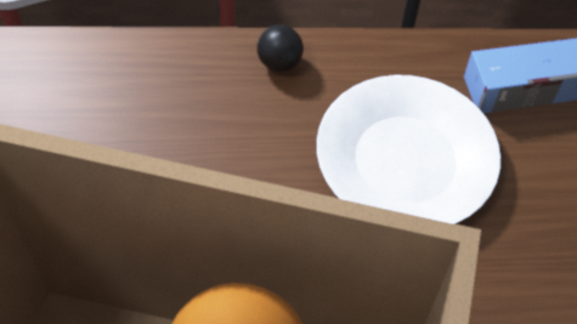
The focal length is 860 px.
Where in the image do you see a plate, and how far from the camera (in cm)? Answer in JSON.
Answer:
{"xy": [408, 148], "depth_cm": 75.8}

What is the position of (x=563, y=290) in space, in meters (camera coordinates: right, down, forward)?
(0.226, 0.106, 0.692)

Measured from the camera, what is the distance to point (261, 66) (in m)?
0.807

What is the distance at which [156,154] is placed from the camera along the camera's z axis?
2.468 feet

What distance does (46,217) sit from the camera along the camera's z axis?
22.27 inches

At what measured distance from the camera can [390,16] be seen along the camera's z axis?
2.042 meters

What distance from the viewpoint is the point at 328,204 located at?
0.477 m

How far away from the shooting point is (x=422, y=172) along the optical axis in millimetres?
745

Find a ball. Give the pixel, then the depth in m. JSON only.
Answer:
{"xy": [279, 47], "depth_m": 0.771}

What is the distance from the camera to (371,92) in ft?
2.541

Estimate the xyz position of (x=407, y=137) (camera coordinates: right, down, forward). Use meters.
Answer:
(0.106, -0.022, 0.764)

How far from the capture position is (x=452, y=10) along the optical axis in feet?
6.756
